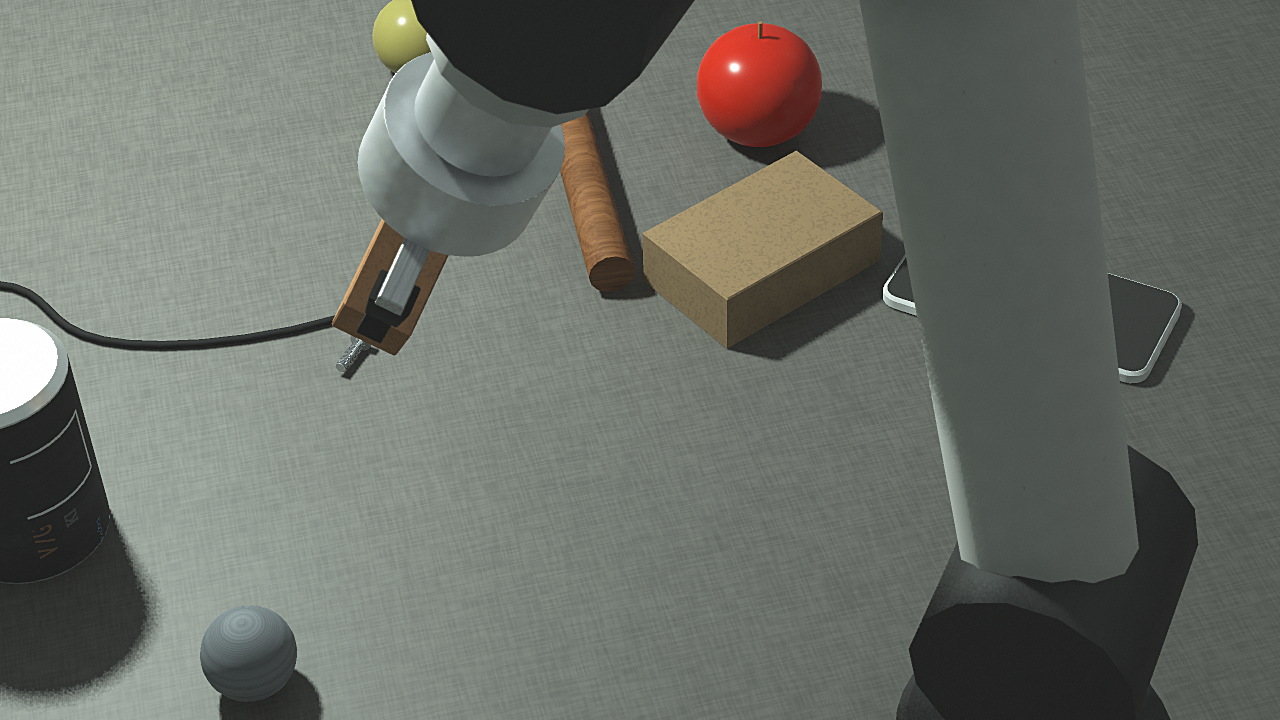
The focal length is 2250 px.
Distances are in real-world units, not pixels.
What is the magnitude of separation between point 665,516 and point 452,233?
0.936 ft

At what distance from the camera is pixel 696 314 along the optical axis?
46.59 inches

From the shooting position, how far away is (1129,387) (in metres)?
1.146

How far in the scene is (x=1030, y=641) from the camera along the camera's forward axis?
0.840 metres

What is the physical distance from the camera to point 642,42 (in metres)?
0.719

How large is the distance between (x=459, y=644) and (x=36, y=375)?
0.743ft

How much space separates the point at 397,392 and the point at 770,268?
0.665 ft

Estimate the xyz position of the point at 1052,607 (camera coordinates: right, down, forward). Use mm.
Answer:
(152, 91, 830)

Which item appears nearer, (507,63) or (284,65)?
(507,63)

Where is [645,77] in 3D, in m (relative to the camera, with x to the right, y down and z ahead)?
(0.003, -0.169, 1.348)

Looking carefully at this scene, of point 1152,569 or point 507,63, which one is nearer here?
point 507,63

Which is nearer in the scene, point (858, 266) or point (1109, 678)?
point (1109, 678)

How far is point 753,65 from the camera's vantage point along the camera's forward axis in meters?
1.251

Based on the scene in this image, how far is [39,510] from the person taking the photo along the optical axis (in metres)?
1.036

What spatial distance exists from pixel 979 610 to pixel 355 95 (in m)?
0.634

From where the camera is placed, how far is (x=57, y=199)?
4.194 feet

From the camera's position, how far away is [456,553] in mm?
1076
